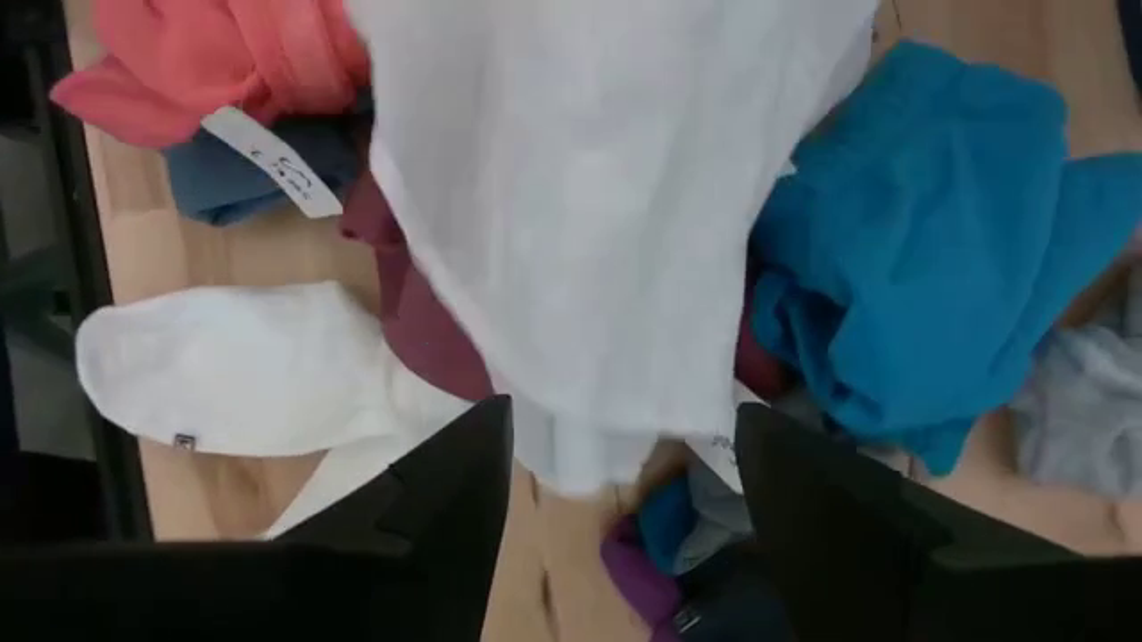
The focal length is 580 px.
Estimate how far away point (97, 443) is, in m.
0.267
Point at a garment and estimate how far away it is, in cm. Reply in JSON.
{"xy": [223, 189], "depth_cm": 23.2}
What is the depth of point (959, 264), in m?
0.198
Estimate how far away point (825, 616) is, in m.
0.076
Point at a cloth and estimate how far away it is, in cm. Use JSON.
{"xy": [937, 232], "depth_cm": 20.3}
